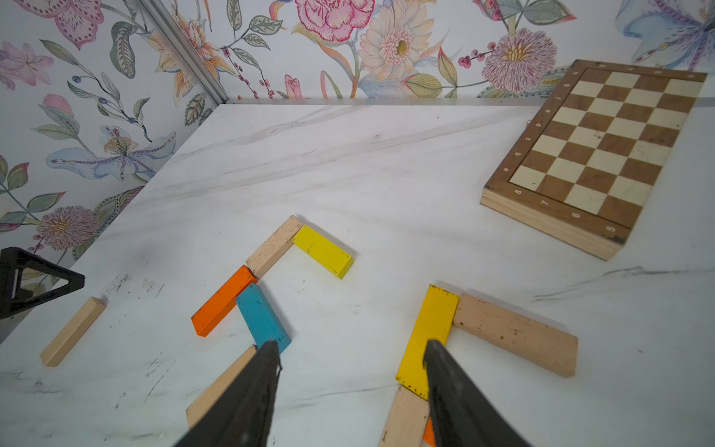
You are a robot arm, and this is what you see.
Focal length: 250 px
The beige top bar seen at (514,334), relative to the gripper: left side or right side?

Right for the beige top bar seen at (514,334).

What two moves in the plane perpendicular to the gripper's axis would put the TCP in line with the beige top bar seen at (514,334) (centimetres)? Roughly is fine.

Shift 14 cm to the right and 10 cm down.

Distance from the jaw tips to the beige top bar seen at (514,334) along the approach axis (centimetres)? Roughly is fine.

The beige top bar seen at (514,334): 9 cm.

